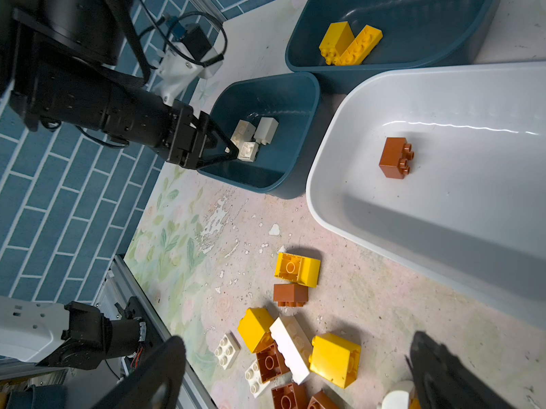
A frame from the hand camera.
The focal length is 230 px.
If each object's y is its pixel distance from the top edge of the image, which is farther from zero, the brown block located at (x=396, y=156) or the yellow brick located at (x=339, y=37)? the brown block
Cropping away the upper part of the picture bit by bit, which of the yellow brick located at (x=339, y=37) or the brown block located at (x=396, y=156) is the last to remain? the brown block
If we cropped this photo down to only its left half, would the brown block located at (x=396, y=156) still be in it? no
